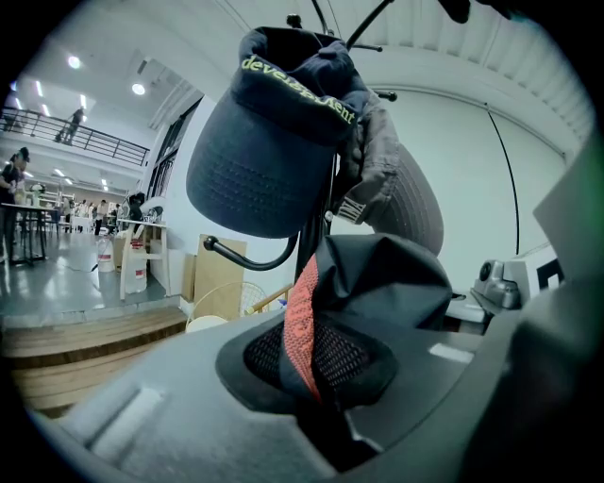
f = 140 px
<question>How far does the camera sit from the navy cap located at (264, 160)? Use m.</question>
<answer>0.079 meters or so.</answer>
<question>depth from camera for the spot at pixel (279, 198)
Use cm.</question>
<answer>Looks like 9.2 centimeters.</answer>
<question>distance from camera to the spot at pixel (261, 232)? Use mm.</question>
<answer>I'd say 98 millimeters.</answer>
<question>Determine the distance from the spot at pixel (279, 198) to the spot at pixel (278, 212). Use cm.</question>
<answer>1.0 centimeters or so.</answer>
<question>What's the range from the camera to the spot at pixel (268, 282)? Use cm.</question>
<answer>The spot at pixel (268, 282) sits about 91.8 centimeters away.</answer>
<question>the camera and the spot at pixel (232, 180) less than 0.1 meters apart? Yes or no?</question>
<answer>Yes</answer>
